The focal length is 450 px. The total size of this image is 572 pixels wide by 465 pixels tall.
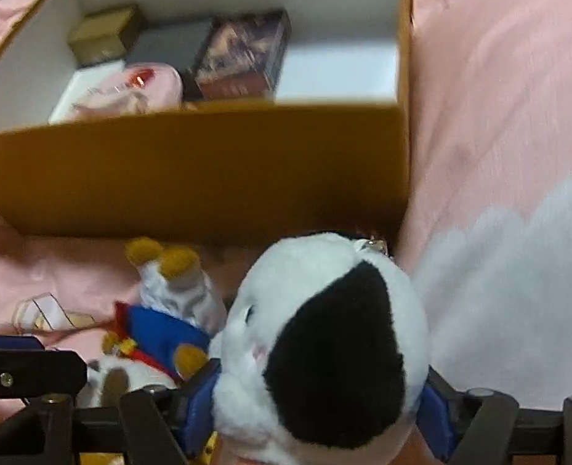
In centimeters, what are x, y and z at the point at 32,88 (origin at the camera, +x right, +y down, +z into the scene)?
(-20.9, -12.0, 32.6)

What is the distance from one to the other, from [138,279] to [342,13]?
0.261 metres

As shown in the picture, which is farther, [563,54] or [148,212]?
[148,212]

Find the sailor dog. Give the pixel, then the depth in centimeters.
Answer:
(167, 332), 19.5 centimeters

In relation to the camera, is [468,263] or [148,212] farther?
[148,212]

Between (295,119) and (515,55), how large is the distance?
11.2 cm

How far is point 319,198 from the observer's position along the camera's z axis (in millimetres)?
217

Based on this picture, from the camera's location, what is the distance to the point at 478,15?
0.249 meters

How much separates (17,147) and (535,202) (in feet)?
0.811

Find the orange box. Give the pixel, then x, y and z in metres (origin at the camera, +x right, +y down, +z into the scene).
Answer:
(204, 178), at (-0.039, -0.026, 0.218)

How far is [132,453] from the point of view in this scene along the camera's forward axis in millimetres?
69

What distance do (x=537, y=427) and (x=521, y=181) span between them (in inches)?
3.73

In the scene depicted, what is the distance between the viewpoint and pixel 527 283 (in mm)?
132

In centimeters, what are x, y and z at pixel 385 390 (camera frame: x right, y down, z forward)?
(2.3, 3.7, 10.2)

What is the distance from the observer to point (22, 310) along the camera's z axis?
26.2cm

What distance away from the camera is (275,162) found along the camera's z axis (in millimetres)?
199

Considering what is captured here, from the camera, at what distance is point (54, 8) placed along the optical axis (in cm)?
33.3

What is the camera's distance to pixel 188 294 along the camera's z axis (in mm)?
204
